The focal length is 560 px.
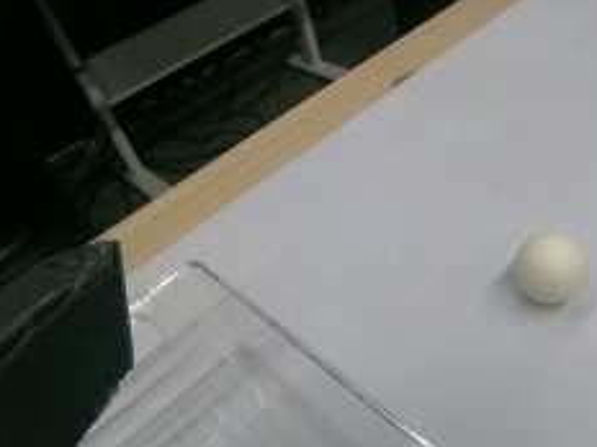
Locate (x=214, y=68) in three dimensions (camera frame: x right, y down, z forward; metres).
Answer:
(-0.330, -0.627, 2.288)

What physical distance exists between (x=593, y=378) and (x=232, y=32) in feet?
5.84

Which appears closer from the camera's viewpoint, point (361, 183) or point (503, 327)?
point (503, 327)

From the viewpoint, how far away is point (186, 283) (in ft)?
1.02

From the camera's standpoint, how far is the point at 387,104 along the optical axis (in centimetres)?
51.3

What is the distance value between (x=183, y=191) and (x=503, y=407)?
35.4 centimetres

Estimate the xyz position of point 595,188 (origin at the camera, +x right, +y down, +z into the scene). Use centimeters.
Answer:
(20.7, -2.4, 37.0)

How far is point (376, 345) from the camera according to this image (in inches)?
12.92

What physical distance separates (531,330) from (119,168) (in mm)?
1772

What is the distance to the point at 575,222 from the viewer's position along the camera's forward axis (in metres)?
0.35

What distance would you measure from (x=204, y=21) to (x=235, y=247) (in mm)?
1540

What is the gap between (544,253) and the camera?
0.29m

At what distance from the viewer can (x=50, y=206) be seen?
1476mm

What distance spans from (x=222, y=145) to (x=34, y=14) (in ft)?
2.06

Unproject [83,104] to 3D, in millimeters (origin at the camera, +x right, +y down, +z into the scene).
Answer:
(-675, -380, 1839)

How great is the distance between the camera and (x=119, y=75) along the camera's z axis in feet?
5.60

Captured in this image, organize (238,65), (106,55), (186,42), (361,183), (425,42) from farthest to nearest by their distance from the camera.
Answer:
(238,65) → (186,42) → (106,55) → (425,42) → (361,183)

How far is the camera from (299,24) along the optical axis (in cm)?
197.8

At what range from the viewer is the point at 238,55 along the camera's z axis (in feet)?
7.60

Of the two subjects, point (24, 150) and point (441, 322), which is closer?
point (441, 322)

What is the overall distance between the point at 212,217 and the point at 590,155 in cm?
29.5

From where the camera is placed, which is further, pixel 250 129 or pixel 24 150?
pixel 250 129

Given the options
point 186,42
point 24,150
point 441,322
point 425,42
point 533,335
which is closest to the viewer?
point 533,335
